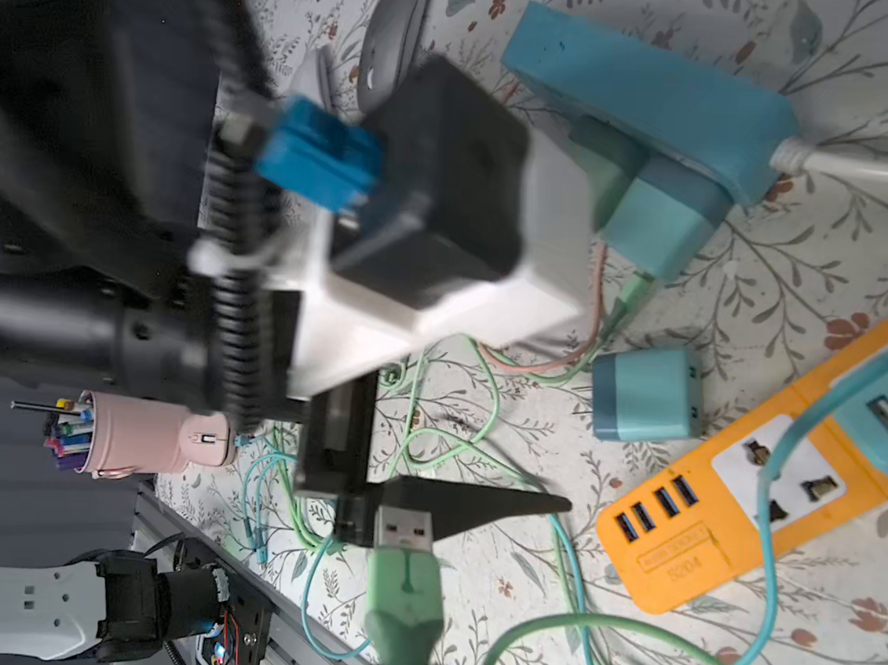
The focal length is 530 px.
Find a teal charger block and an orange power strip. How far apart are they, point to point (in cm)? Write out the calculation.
Teal charger block: pixel (648, 394), depth ≈ 25.1 cm
Orange power strip: pixel (680, 537), depth ≈ 23.1 cm
Gap across the image ≈ 5.9 cm
Depth gap = 25.1 - 23.1 = 2.0 cm
Straight-line distance = √(gap across the image² + depth gap²) = √(5.9² + 2.0²) = 6.2 cm
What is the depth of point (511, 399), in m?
0.34
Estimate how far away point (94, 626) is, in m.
0.45
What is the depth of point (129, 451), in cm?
62.3
